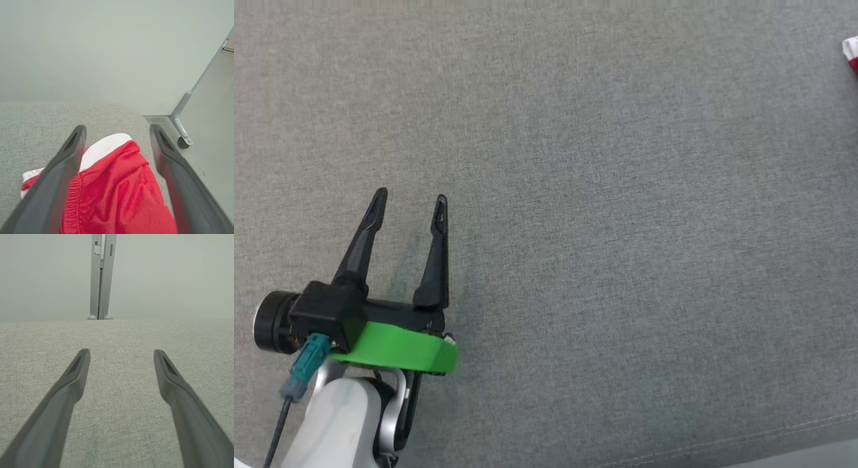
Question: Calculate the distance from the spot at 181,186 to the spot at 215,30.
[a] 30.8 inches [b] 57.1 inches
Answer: [a]

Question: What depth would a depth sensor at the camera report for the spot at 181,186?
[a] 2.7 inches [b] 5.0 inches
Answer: [a]

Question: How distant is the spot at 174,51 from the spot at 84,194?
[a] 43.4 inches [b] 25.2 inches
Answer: [b]

